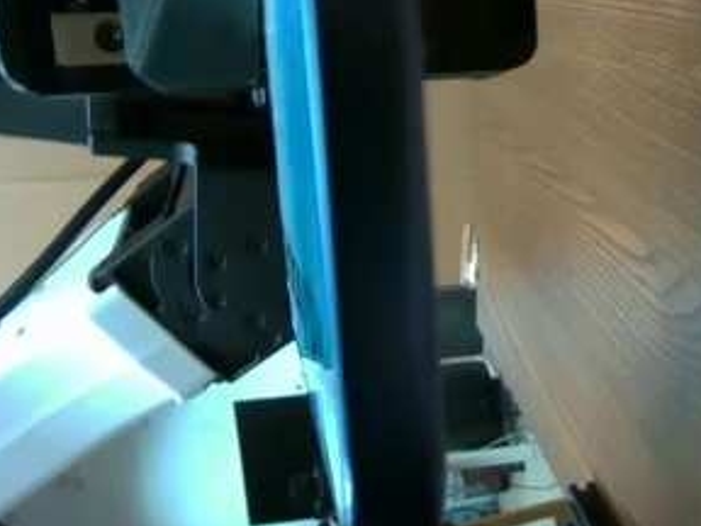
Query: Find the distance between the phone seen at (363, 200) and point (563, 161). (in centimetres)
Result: 54.4 cm
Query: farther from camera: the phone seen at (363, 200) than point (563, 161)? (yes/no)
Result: no
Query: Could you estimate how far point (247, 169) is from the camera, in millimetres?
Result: 236 mm
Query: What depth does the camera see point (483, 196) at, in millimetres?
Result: 825 mm
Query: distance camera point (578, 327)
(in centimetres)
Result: 56.8 cm
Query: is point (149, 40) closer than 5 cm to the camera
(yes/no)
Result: no
